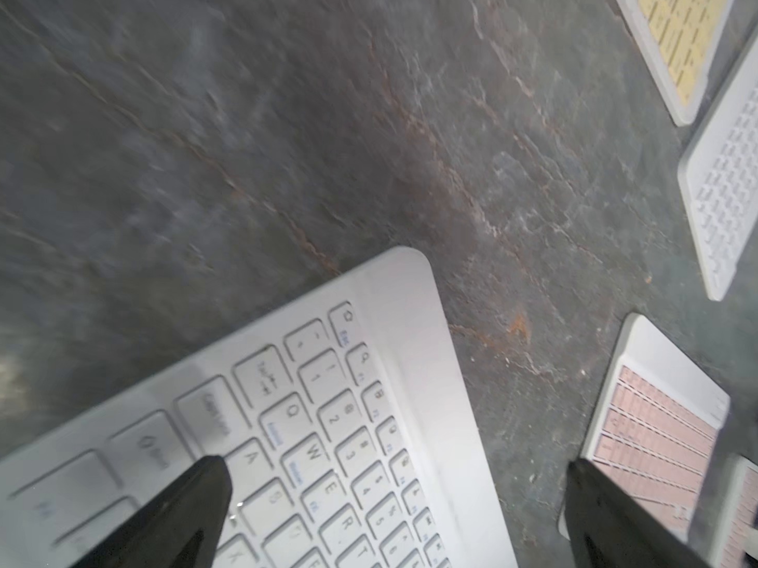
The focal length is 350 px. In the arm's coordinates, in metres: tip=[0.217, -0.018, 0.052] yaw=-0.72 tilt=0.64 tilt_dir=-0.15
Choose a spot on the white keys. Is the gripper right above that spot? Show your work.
White keys: pixel (338, 416)
Spot straight below the gripper: (333, 411)
Error right in the picture ≈ 0.002 m
Error up in the picture ≈ -0.002 m
Picture right, in the arm's axes = (cos(yaw), sin(yaw)) = (cos(-0.72), sin(-0.72)) = (0.752, -0.659)
Picture up, in the arm's axes = (-sin(yaw), cos(yaw)) = (0.659, 0.752)
Move = error right × picture right + error up × picture up = 0.002 × (0.752, -0.659) + (-0.002) × (0.659, 0.752) = (0.000, -0.003) m
New position = tip + move = (0.217, -0.018) + (0.000, -0.003) = (0.217, -0.021) m
Distance to move = √(0.000² + (-0.003)²) = 0.003 m
Lined up (within 0.02 m)? 0.003 < 0.02, so yes
